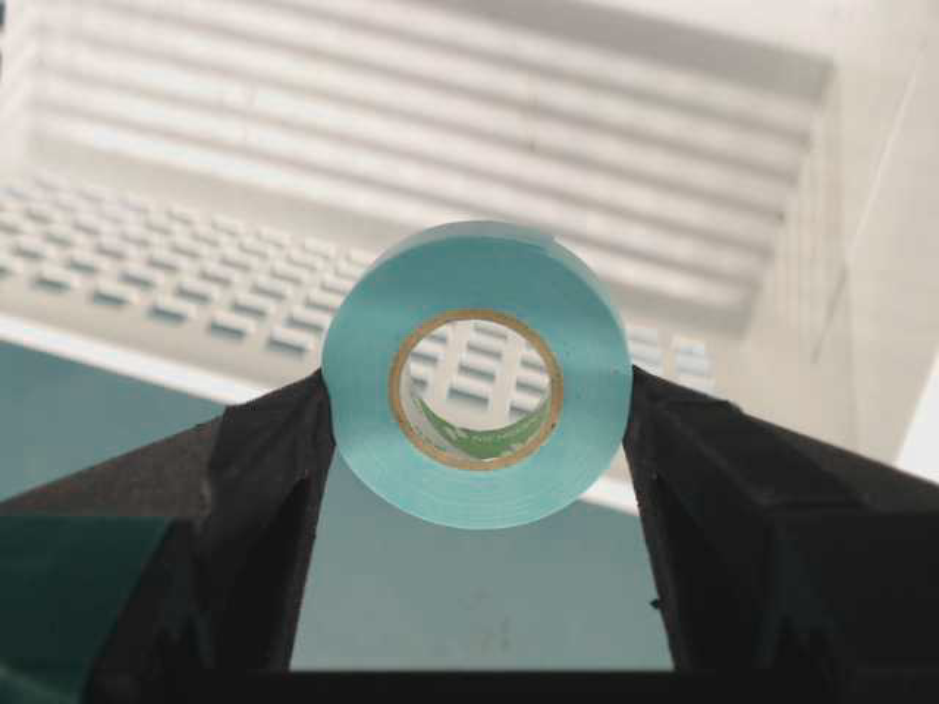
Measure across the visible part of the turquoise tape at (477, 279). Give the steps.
True size ~ 5.3 cm
Edge pixels: (448, 225), (508, 527)
Size in pixels = sqrt((508 - 448)**2 + (527 - 225)**2) = 308 px
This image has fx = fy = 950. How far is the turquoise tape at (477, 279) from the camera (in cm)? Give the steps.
Depth = focal length * true size / size in pixels = 950 * 5.3 / 308 = 16.3 cm
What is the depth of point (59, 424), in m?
0.363
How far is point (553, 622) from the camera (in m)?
0.362
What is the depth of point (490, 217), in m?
0.323
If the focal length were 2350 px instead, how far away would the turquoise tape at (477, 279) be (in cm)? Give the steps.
Depth = focal length * true size / size in pixels = 2350 * 5.3 / 308 = 40.4 cm
